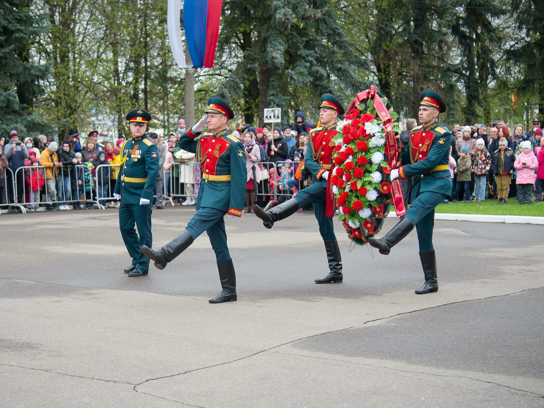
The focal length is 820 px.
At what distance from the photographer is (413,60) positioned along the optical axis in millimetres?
35970

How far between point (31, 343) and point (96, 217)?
13.2 m

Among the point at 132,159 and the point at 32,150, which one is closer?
the point at 132,159

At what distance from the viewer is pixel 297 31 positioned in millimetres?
32197

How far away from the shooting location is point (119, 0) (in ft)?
117

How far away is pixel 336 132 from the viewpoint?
9833 millimetres

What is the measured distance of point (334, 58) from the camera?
31781mm

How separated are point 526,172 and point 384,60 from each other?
54.6ft

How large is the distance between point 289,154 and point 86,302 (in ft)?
49.2

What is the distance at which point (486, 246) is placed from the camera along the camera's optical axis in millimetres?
13388

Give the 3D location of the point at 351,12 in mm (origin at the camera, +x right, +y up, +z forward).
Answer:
(3773, 9162, 39662)

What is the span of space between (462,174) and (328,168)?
13803 millimetres

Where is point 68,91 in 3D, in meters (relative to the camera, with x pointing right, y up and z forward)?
(-9.10, 5.02, 36.06)

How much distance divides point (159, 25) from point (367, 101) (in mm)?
29411

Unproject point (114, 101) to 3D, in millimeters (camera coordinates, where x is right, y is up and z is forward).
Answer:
(-7413, 4853, 38230)

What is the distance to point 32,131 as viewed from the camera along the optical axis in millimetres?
26232

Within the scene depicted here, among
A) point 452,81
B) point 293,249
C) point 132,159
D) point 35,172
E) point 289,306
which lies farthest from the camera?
point 452,81

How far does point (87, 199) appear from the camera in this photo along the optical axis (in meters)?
23.5

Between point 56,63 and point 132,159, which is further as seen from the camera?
point 56,63

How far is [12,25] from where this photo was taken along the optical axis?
26.6 m

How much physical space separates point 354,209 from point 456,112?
1123 inches

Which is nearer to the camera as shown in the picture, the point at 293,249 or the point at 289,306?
the point at 289,306

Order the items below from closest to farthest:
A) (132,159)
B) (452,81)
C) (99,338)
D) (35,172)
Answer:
(99,338) < (132,159) < (35,172) < (452,81)
